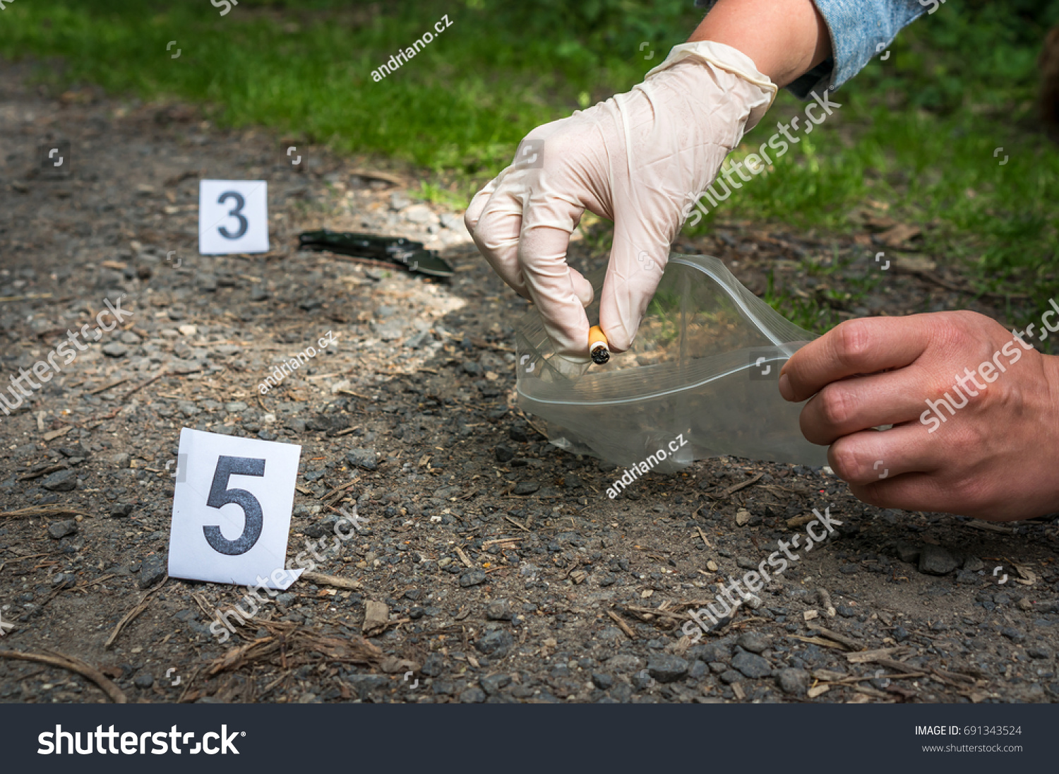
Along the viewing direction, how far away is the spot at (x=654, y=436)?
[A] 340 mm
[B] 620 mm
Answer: B
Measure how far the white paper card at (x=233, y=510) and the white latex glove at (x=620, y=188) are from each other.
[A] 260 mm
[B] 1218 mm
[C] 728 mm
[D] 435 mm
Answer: A
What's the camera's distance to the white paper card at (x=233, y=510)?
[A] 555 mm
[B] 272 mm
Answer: A
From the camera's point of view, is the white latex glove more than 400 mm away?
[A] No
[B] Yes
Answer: B
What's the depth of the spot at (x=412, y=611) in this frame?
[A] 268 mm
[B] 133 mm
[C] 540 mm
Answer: C
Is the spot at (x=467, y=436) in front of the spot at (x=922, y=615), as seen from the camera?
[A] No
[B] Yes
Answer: A
